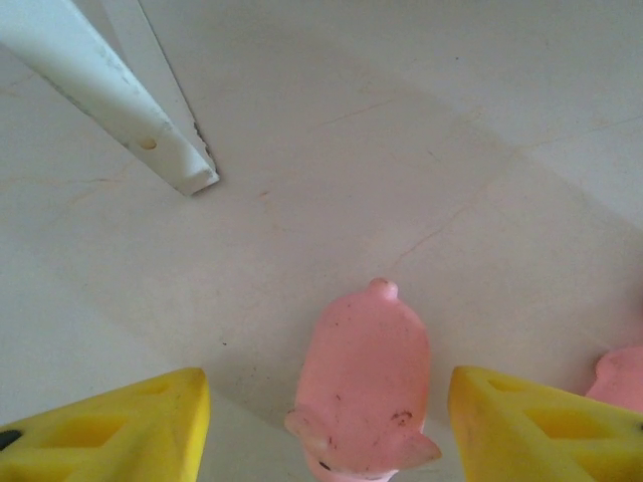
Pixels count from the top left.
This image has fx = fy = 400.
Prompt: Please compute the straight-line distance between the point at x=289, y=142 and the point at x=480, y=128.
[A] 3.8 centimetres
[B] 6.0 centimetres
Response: B

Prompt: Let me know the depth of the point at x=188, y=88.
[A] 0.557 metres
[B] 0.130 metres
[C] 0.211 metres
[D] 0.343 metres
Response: B

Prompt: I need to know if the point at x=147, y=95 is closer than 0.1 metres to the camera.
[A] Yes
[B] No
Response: A

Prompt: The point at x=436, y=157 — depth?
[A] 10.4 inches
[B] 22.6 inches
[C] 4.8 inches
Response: C

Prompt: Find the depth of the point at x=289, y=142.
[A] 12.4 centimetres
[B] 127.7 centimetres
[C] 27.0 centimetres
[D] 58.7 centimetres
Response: A

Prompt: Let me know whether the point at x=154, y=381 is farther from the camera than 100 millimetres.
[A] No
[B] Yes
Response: A

